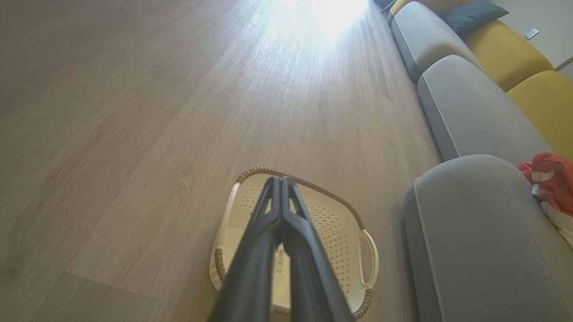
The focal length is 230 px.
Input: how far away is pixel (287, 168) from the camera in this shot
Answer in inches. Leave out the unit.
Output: 27.1
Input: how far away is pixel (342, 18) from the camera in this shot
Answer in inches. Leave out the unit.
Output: 70.3
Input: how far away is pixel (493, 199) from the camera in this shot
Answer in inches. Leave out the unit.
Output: 21.0
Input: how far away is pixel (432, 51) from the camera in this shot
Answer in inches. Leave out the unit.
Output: 63.4
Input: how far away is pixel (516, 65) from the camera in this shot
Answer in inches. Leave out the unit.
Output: 61.8
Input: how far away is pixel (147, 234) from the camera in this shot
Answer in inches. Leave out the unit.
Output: 17.3
